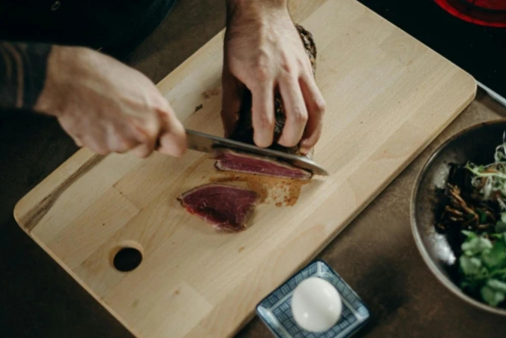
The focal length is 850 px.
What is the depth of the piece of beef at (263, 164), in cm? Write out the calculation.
Opposite edges: (215, 161), (311, 173)
True size ≈ 10.3 cm
Size in pixels = √((311 - 215)² + (173 - 161)²) = 97 px
Distance = focal length × true size / size in pixels = 850 × 10.3 / 97 = 90.3 cm
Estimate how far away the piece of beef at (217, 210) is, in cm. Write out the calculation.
Opposite edges: (177, 198), (252, 215)
True size ≈ 8.1 cm
Size in pixels = √((252 - 177)² + (215 - 198)²) = 77 px
Distance = focal length × true size / size in pixels = 850 × 8.1 / 77 = 89.4 cm
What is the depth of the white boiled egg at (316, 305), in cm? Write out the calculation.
Opposite edges: (316, 276), (316, 333)
True size ≈ 5.2 cm
Size in pixels = 333 - 276 = 57 px
Distance = focal length × true size / size in pixels = 850 × 5.2 / 57 = 77.5 cm
